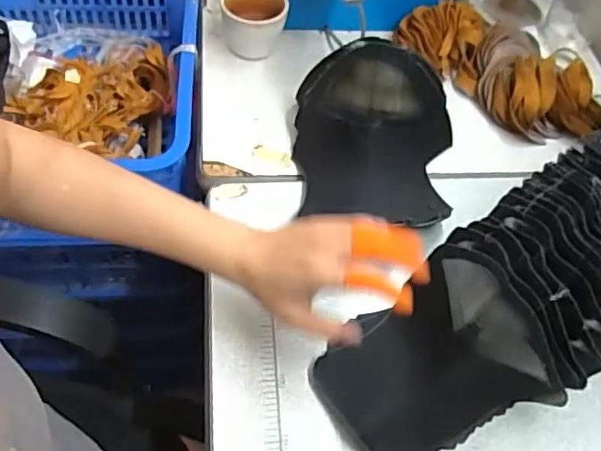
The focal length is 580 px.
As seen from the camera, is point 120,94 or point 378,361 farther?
point 120,94

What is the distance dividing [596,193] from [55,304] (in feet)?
1.489

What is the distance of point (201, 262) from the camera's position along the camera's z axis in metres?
0.461

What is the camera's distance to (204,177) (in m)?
0.618

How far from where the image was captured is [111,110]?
75.1 centimetres

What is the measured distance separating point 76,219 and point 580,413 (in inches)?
17.74

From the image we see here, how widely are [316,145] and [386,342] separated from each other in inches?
9.14

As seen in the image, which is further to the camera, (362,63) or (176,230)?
(362,63)

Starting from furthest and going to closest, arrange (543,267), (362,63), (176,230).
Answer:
(362,63) → (176,230) → (543,267)

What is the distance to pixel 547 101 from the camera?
66.0 cm

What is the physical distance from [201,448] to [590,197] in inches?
18.27

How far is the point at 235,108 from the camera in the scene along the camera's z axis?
2.249 ft

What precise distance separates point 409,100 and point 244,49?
0.254m

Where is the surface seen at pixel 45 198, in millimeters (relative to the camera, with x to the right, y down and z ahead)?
(-194, -20, 435)

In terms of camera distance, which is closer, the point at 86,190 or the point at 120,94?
the point at 86,190

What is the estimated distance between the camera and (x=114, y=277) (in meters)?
0.803

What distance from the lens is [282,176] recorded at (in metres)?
0.627

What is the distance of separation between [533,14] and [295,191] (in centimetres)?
47.4

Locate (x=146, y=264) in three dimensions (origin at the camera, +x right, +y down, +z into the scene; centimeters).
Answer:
(-21.0, 5.3, 78.3)

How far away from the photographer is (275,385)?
495mm

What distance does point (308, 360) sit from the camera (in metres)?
0.507

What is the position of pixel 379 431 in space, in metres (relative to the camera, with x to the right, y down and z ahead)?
(0.062, 0.163, 0.461)

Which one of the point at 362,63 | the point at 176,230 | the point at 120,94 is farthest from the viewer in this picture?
the point at 120,94
